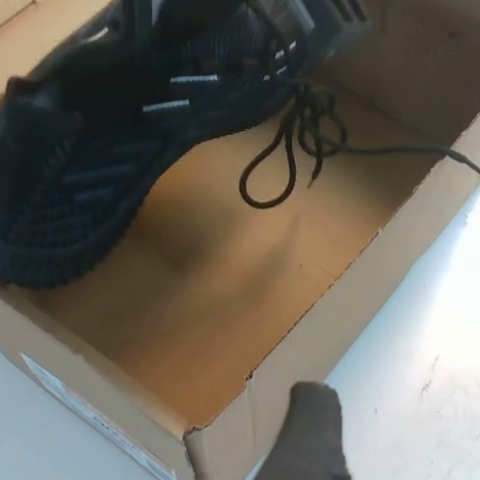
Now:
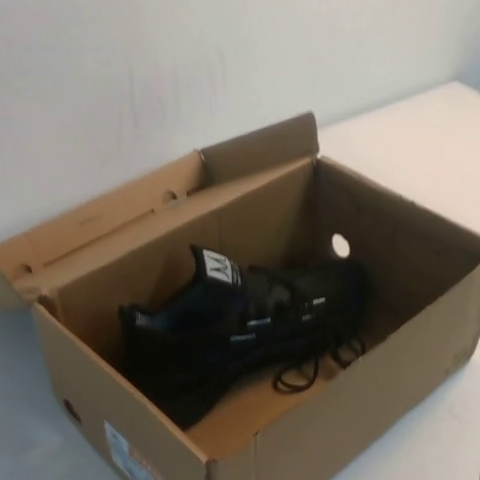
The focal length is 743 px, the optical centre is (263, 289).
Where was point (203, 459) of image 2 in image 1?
[179, 434]
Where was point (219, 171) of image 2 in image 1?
out of view
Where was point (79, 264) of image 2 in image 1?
out of view
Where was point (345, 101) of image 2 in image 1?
out of view
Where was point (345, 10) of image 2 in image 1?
out of view
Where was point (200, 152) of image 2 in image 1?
out of view
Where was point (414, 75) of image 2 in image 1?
out of view
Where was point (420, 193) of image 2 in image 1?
out of view
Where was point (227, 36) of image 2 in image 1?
out of view
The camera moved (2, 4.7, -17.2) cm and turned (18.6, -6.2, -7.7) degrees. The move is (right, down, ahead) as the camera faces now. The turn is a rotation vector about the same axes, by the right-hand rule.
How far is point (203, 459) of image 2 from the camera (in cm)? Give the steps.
Match in image 1: (179, 434)
Lens distortion: small
Without the rotation = (179, 434) rotated by (-18.6, 6.2, 7.7) degrees = (216, 699)
Shift in y = 699 − 459 = 240 px
Pixels from centre = 699 − 289 = 410 px
Depth = (focal length × move down − pixels from centre × move ahead) ÷ shift = (743 × 4.7 − 410 × (-17.2)) ÷ 240 = (3492.1 − (-7052)) ÷ 240 = 10544.1 ÷ 240 = 43.9 cm
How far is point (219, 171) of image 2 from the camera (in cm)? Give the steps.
Match in image 1: out of view, so can't triangulate
Depth ≈ 85.5 cm
